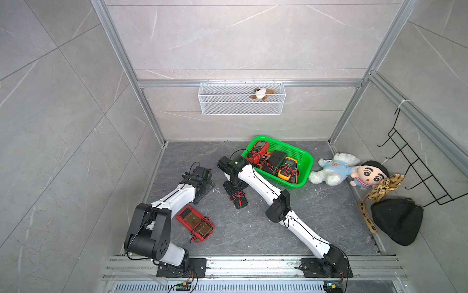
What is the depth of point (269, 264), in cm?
76.2
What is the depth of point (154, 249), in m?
0.44
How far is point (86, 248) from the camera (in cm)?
66.0
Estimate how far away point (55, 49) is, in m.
0.54
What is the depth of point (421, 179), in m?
0.66
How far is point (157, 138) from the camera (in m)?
1.21
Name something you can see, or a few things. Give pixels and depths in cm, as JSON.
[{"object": "orange grey Victor multimeter", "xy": [295, 174], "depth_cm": 99.6}, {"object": "red flat multimeter case", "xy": [201, 227], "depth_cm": 82.1}, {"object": "yellow multimeter", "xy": [289, 171], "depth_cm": 95.7}, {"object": "black multimeter", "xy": [276, 158], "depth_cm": 103.4}, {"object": "black fabric bag", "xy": [401, 219], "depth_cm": 67.1}, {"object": "small brown white plush", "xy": [259, 93], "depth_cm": 88.2}]
